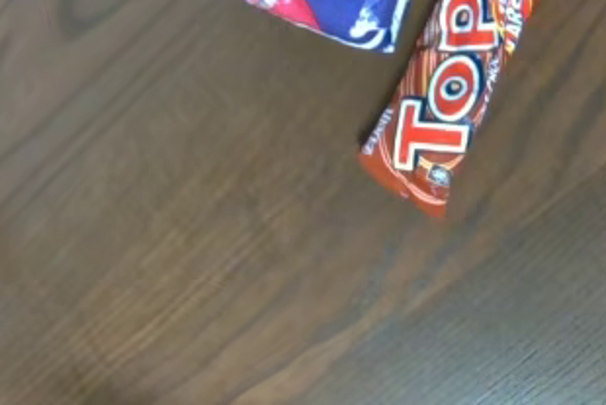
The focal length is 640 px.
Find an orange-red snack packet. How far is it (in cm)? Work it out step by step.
Position in the image: (415, 147)
Edges: (428, 19), (507, 58)
Span in pixels = sqrt((507 - 428)^2 + (58 - 19)^2) = 88 px
Actual span: about 4.1 cm
Distance from the camera = focal length * actual span / span in pixels = 640 * 4.1 / 88 = 29.8 cm
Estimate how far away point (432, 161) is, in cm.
29.5
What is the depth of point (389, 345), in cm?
33.4
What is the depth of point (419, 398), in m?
0.332
